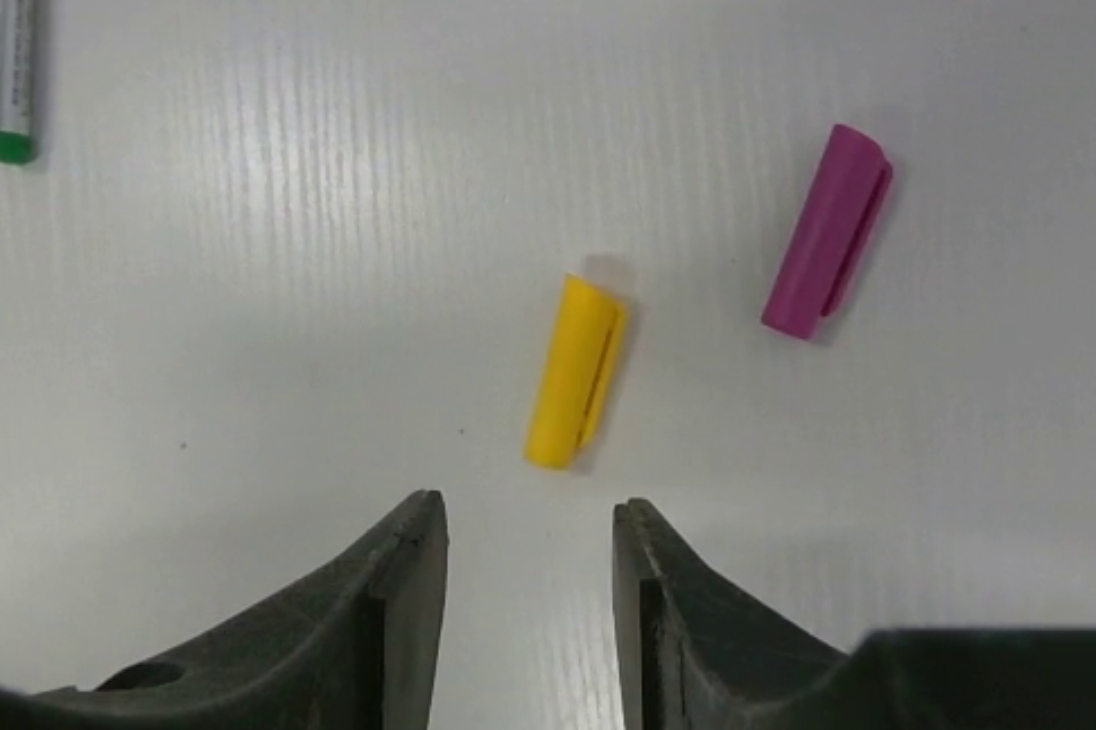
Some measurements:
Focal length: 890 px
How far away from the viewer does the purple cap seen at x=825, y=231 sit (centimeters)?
17.6 cm

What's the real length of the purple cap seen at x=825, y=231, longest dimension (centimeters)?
4.2 cm

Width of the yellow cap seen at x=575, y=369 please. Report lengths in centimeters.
1.5 cm

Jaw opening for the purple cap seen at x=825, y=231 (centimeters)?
1.4 cm

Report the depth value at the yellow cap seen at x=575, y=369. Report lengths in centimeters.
19.3 cm

